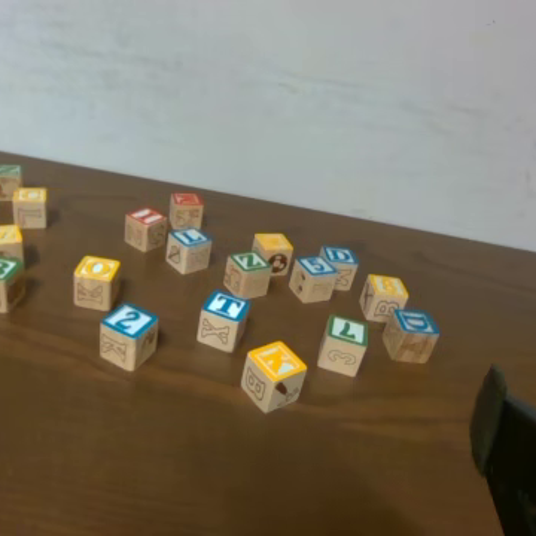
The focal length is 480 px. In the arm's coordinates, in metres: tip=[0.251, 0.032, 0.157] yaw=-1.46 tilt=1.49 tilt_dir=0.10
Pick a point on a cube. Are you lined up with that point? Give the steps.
Cube: at (222, 320)
Spot straight below the gripper: below the picture
Offset right in the picture ≈ 0.013 m
Offset up in the picture ≈ 0.221 m
Picture right, in the arm's axes = (cos(yaw), sin(yaw)) = (cos(-1.46), sin(-1.46)) = (0.111, -0.994)
Picture up, in the arm's axes = (-sin(yaw), cos(yaw)) = (0.994, 0.111)
Move = offset right * picture right + offset up * picture up = 0.013 * (0.111, -0.994) + 0.221 * (0.994, 0.111) = (0.221, 0.012) m
Goal = tip + move = (0.251, 0.032) + (0.221, 0.012) = (0.472, 0.044) m
Distance to move = sqrt(0.221^2 + 0.012^2) = 0.221 m
Lined up (within 0.02 m)? 0.221 >= 0.02, so no
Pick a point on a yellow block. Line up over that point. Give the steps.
Yellow block: at (276, 358)
Spot straight below the gripper: below the picture
Offset right in the picture ≈ 0.047 m
Offset up in the picture ≈ 0.181 m
Picture right, in the arm's axes = (cos(yaw), sin(yaw)) = (cos(-1.46), sin(-1.46)) = (0.111, -0.994)
Picture up, in the arm's axes = (-sin(yaw), cos(yaw)) = (0.994, 0.111)
Move = offset right * picture right + offset up * picture up = 0.047 * (0.111, -0.994) + 0.181 * (0.994, 0.111) = (0.185, -0.027) m
Goal = tip + move = (0.251, 0.032) + (0.185, -0.027) = (0.436, 0.005) m
Distance to move = sqrt(0.185^2 + (-0.027)^2) = 0.187 m
Lined up before moving (within 0.02 m)? 0.187 >= 0.02, so no
